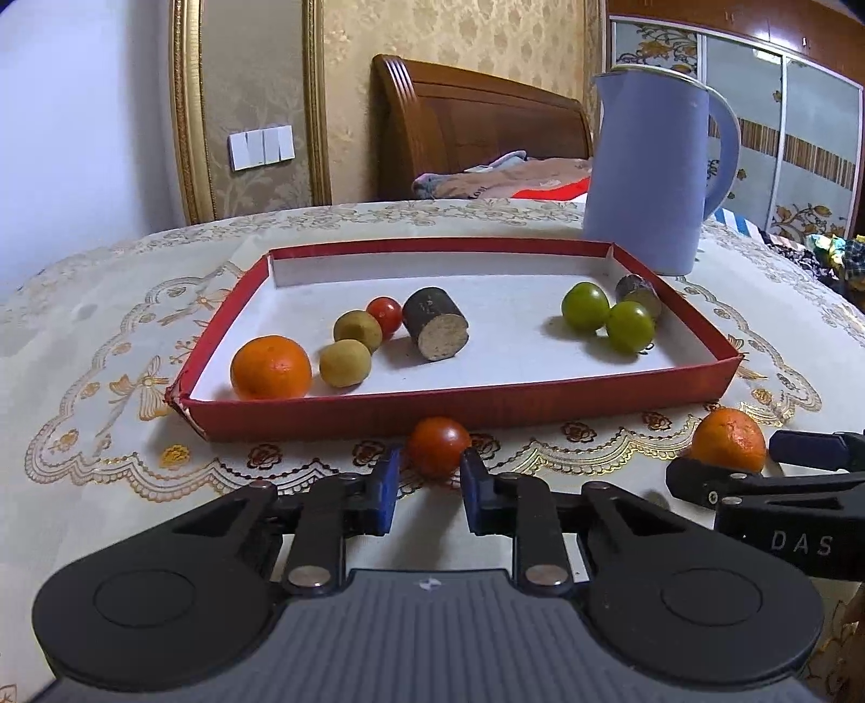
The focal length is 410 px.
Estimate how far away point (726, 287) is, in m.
0.372
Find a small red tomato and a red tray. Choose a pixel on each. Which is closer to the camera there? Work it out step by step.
Small red tomato: pixel (438, 446), depth ≈ 15.7 cm
Red tray: pixel (487, 411), depth ≈ 18.7 cm
Comparison: 15.7 < 18.7
Answer: small red tomato
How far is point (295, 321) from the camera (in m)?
0.288
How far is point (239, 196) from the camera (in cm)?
83.2
